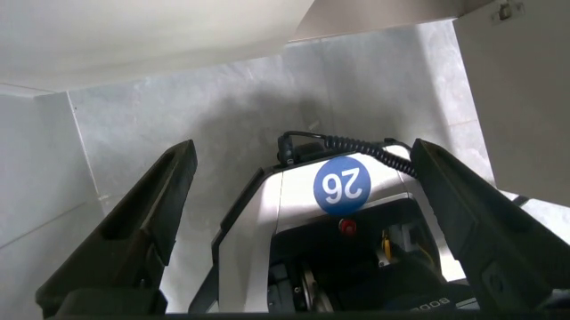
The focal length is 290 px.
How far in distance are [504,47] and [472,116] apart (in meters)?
0.277

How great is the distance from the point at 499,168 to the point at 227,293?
0.637 m

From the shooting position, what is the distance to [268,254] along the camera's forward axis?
0.459 metres

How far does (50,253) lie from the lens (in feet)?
1.521

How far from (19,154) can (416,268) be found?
61.2 cm

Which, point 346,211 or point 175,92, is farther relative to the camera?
point 175,92

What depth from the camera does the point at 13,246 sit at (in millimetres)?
399

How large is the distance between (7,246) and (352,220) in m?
0.497

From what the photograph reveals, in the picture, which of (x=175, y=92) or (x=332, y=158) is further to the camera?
(x=175, y=92)

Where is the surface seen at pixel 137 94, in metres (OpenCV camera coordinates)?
(-0.309, -0.149, 0.609)

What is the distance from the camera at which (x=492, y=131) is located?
2.034 ft

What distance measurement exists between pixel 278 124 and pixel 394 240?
35.2cm

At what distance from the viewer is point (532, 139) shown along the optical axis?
1.781ft

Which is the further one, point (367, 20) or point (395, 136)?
point (395, 136)

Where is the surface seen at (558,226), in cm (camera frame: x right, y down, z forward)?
(79.5, 17.7, 81.9)

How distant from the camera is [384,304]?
0.348m

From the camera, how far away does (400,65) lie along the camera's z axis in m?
0.711

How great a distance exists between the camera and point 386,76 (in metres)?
0.709

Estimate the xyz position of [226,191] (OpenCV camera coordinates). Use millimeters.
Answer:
(-133, 63, 679)

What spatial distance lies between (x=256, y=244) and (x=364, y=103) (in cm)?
44.5

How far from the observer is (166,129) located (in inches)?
24.87

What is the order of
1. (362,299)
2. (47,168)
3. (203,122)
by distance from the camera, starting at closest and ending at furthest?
(362,299)
(47,168)
(203,122)

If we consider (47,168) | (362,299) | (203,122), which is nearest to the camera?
(362,299)
